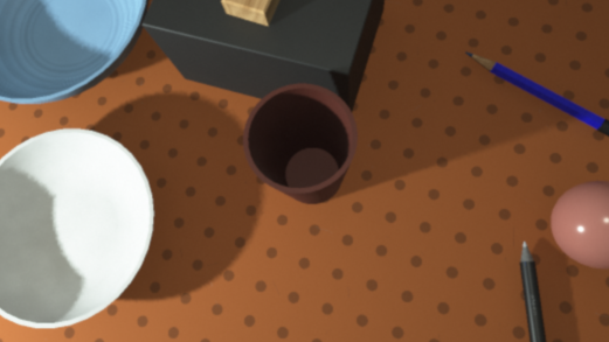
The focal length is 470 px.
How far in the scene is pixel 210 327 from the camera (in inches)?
13.64

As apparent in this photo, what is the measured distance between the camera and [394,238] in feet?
1.146

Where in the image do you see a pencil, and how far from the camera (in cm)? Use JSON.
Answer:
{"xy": [548, 96], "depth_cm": 35.4}

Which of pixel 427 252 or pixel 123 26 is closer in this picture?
pixel 427 252

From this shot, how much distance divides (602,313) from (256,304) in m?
0.237

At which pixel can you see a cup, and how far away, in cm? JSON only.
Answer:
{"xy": [300, 141], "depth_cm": 35.3}

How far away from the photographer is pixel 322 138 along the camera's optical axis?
0.345m

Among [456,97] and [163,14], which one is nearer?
[163,14]

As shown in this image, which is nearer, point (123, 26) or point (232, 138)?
point (232, 138)

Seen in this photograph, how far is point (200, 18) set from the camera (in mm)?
309

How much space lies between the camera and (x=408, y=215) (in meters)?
0.352

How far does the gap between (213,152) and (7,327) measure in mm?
206

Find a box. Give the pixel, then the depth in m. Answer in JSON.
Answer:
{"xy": [293, 35], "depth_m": 0.299}

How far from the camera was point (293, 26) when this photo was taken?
0.987 feet

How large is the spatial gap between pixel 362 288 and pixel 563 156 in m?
0.177

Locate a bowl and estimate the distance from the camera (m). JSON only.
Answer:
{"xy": [59, 228], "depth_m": 0.371}

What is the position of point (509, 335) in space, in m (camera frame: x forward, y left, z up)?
(0.327, -0.139, -0.112)

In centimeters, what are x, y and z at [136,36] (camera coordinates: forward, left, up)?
(36.5, 13.1, 10.4)

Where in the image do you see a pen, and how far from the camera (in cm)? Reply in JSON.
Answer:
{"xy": [534, 314], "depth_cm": 31.9}

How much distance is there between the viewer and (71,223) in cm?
37.1

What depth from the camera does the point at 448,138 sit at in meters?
0.363

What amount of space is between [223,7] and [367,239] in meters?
0.190

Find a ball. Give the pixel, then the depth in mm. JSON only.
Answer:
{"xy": [603, 224], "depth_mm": 286}
